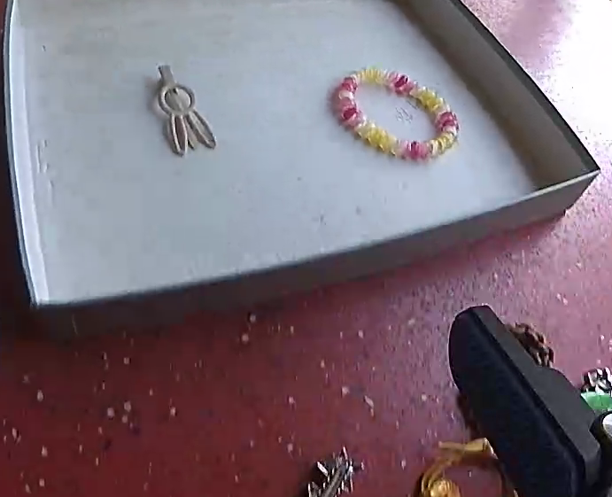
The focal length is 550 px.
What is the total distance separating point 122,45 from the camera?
0.936 feet

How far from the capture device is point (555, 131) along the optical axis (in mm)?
298

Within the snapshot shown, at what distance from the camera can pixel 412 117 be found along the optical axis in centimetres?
30.8

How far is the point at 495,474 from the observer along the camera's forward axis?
0.211 metres

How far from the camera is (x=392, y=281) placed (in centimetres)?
25.1

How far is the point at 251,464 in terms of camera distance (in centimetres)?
19.3

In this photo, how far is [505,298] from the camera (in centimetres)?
26.1

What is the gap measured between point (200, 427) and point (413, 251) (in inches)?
4.66

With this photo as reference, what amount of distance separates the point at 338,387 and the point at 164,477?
7.7cm

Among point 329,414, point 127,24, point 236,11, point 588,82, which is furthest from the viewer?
point 588,82

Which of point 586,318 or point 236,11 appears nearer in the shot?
point 586,318

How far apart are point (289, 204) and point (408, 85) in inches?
4.67

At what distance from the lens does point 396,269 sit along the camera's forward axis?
255mm

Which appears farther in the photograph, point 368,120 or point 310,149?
point 368,120

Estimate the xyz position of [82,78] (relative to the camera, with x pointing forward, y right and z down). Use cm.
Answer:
(26.6, -12.0, -9.0)

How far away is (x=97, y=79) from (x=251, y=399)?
0.185m

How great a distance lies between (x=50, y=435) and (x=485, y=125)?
0.289 m

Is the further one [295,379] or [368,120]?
[368,120]

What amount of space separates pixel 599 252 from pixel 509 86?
11.8 cm

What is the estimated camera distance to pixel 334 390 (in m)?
0.217

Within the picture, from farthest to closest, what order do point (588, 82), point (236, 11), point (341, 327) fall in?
point (588, 82) > point (236, 11) > point (341, 327)

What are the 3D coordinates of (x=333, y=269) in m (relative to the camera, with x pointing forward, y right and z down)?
(0.224, 0.011, 0.009)

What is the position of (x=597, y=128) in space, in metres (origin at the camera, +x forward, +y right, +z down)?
(0.364, 0.223, -0.079)
